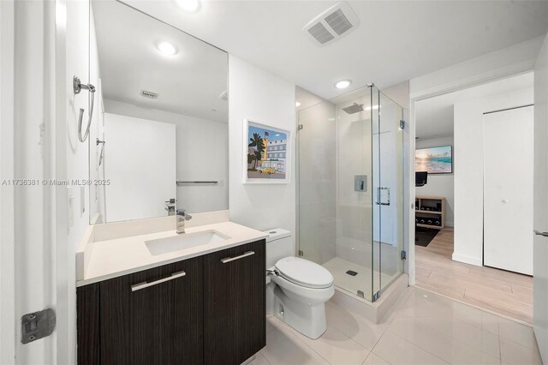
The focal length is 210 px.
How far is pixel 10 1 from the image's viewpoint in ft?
1.29

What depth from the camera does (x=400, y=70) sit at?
2121 millimetres

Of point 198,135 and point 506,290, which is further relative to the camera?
point 506,290

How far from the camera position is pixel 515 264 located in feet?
8.30

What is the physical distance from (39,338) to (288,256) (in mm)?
1743

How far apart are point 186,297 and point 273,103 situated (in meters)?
1.85

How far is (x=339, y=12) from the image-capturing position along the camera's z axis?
138cm

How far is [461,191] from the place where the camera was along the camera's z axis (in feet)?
9.75

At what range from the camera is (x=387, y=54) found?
1.85 m

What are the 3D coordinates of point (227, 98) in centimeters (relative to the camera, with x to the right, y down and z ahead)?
(-41, -73, 180)

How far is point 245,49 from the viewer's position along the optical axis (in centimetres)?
176

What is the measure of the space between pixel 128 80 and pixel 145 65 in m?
0.17

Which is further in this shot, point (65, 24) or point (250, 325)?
point (250, 325)

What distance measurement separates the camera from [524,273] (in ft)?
8.14

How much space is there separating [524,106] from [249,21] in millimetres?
3389

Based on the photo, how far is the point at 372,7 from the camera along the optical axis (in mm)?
1345

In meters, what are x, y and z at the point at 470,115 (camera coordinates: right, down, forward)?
(2.77, -0.95, 2.89)

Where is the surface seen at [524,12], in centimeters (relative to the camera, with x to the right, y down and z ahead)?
(171, -116, 140)

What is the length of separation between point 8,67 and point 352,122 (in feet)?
8.33

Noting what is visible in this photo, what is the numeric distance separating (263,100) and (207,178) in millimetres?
964

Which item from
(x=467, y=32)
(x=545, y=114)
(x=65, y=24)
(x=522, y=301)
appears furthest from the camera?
(x=522, y=301)

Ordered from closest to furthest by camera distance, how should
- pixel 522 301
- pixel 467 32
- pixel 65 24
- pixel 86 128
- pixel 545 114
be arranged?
pixel 65 24
pixel 86 128
pixel 545 114
pixel 467 32
pixel 522 301
